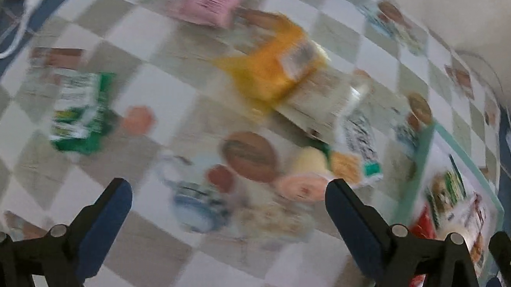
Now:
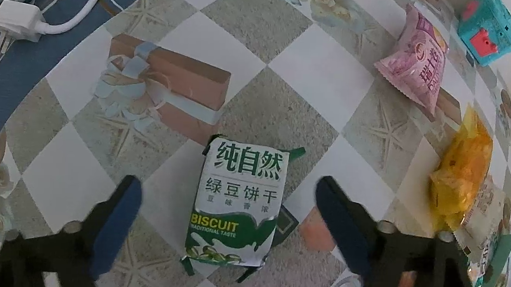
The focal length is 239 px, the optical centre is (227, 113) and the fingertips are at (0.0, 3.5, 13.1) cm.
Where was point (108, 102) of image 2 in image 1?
[28, 83]
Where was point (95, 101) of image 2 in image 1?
[23, 84]
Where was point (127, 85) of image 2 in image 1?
[37, 71]
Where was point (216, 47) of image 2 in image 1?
[78, 38]
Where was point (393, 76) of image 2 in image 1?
[182, 14]
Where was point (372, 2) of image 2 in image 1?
out of view
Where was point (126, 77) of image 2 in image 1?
[36, 68]
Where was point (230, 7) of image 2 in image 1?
[88, 14]
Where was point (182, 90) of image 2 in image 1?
[61, 65]
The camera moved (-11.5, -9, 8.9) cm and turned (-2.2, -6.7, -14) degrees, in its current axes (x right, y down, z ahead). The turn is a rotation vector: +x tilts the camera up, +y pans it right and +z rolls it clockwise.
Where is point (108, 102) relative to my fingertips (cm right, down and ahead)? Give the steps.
Same point in image 1: (28, 83)
Lens distortion: too large to triangulate
Depth ≈ 14.3 cm
Right of the camera ≈ -7.8 cm
Down from the camera ≈ -0.7 cm
From the fingertips = (right, down, depth) - fingertips = (-7.8, -0.7, 14.3) - (0.0, 3.5, 13.1) = (-7.8, -4.2, 1.2) cm
Between the fingers? no
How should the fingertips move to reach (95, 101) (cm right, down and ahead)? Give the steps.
Same point in image 1: (23, 84)
Lens distortion: too large to triangulate
Depth ≈ 14.3 cm
Right of the camera ≈ -8.8 cm
Down from the camera ≈ -0.8 cm
From the fingertips = (right, down, depth) - fingertips = (-8.8, -0.8, 14.3) - (0.0, 3.5, 13.1) = (-8.8, -4.3, 1.2) cm
Between the fingers? no
